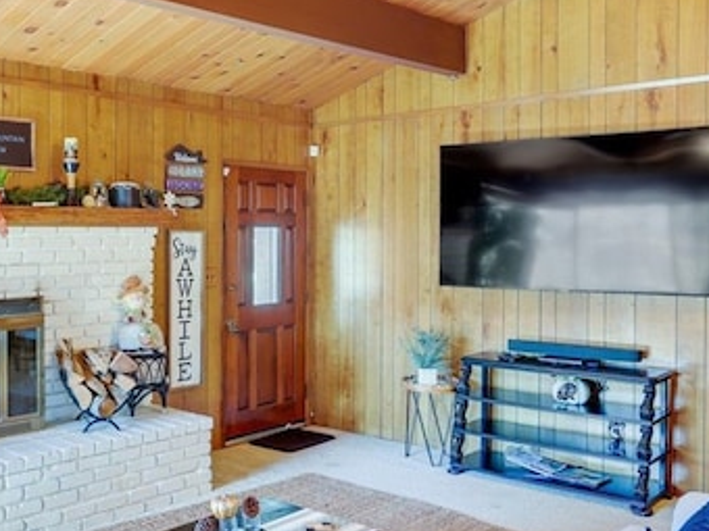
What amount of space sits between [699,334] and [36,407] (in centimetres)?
366

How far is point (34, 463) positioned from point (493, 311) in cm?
300

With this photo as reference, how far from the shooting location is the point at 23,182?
4807 millimetres

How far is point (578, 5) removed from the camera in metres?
5.29

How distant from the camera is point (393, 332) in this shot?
20.3ft

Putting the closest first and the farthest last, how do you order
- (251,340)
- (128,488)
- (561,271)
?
(128,488)
(561,271)
(251,340)

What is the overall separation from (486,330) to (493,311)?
0.13m

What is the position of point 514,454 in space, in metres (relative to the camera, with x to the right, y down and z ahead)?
(1.01, 1.20, 5.38)

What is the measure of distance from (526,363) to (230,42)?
2.57 meters

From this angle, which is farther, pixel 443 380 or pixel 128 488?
pixel 443 380

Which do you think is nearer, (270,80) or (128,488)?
(128,488)

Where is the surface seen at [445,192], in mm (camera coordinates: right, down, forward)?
(597, -475, 5767)

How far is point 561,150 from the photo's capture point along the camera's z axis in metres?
5.25

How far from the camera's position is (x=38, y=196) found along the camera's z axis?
4680 millimetres

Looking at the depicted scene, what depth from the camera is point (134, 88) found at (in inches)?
211

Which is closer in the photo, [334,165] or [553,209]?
[553,209]

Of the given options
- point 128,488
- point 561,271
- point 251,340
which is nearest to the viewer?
point 128,488

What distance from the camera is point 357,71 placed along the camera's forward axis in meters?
6.14

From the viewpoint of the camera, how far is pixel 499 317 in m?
5.64

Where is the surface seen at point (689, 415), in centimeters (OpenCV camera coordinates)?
(189, 85, 486)

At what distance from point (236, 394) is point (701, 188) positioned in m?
3.30

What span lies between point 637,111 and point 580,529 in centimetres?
240

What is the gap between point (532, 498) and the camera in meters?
4.85
